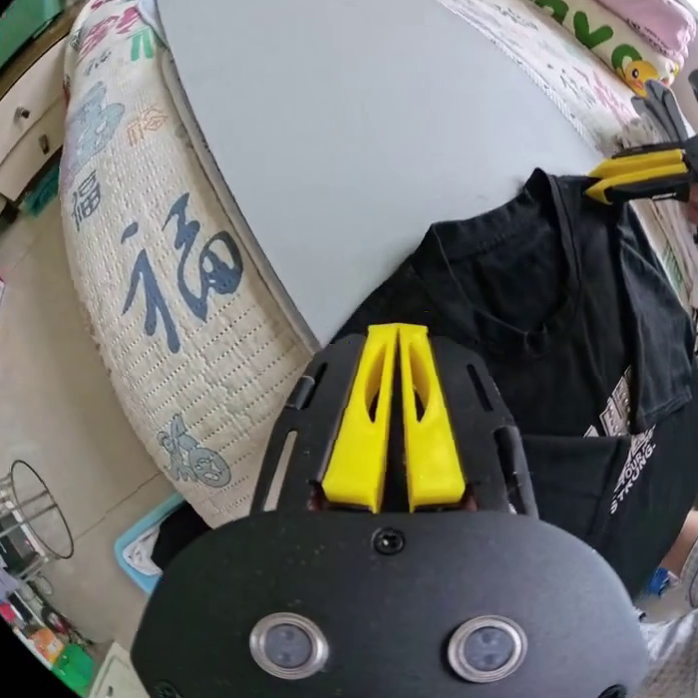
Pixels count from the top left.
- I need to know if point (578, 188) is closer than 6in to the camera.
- no
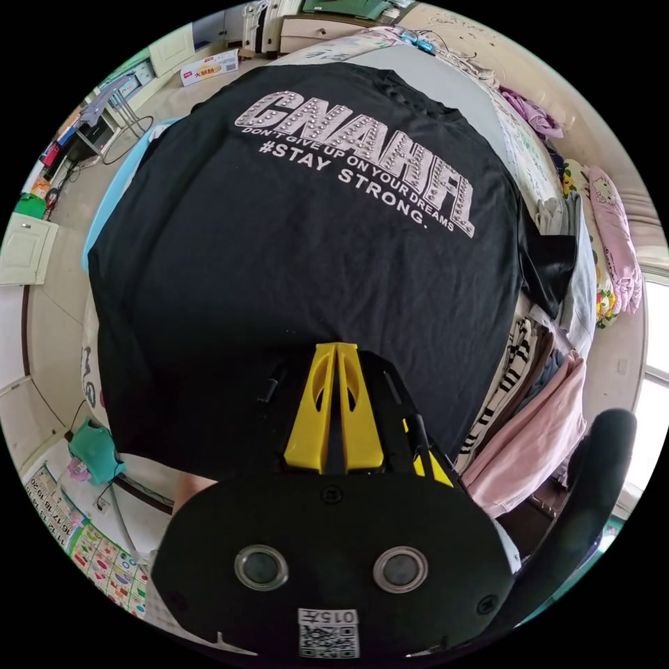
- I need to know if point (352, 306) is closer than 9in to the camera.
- yes
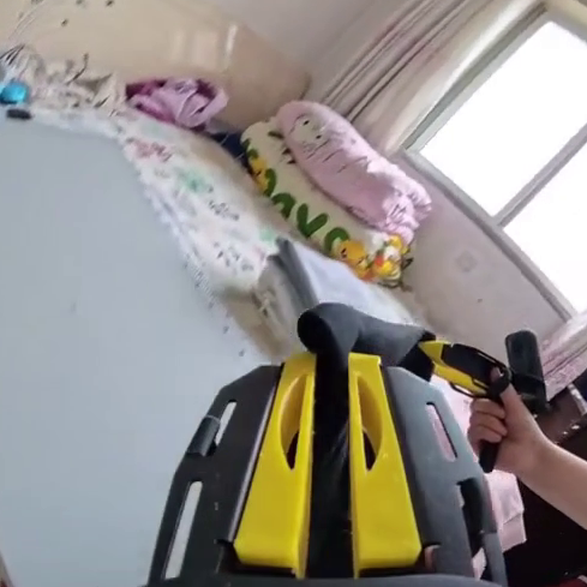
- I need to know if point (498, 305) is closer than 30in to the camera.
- no
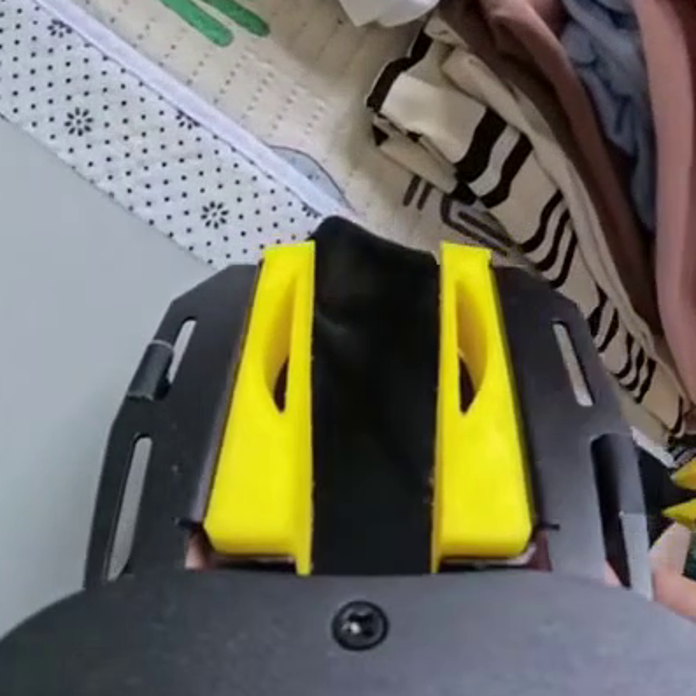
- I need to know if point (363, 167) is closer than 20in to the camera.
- yes
